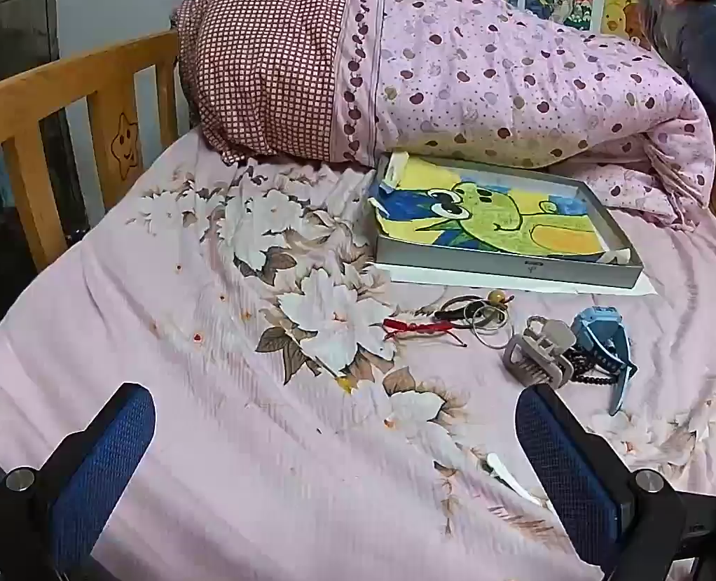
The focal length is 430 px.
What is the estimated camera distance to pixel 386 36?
0.58 meters

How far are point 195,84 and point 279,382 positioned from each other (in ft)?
1.76

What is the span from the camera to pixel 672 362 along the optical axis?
14.63 inches

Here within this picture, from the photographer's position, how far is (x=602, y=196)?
25.55 inches

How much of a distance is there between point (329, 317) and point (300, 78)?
1.251ft

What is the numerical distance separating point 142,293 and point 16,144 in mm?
201

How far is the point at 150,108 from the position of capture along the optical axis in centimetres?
108.7

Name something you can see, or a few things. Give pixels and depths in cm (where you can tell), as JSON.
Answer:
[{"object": "shallow grey box", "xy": [511, 269], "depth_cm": 47.5}, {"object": "blue watch", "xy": [606, 343], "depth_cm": 38.7}, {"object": "red string", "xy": [417, 329]}]

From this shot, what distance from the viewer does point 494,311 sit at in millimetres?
423

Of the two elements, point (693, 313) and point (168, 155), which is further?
point (168, 155)

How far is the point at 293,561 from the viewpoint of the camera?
21.6cm

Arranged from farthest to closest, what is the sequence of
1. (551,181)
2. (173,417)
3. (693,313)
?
(551,181) > (693,313) > (173,417)

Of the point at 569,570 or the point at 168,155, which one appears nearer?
the point at 569,570

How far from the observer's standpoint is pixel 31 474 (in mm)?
63

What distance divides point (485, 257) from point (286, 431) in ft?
0.97

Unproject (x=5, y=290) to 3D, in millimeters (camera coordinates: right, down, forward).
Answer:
(-1727, 28, 1601)

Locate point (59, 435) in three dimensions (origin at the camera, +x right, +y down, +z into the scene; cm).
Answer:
(-20.9, 10.7, 24.0)

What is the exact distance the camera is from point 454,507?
251 mm
